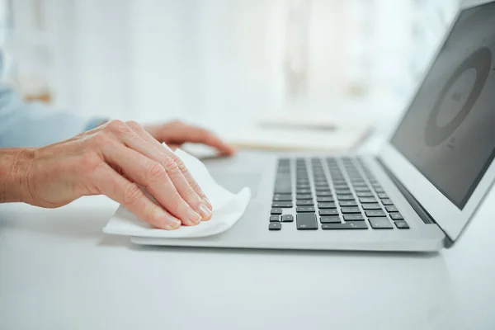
Operator: The folded tissue at [212, 227] from the keyboard key at [346, 225], distance?
Robot: 9.6cm
Operator: Next: overall length of the keyboard key at [346, 225].
Robot: 3.2cm
Operator: Which of the two, the laptop keyboard or the folded tissue, is further from the camera?
Robot: the laptop keyboard
Operator: Could you estimate how far the keyboard key at [346, 225] is from the camera?
Robot: 50.7cm
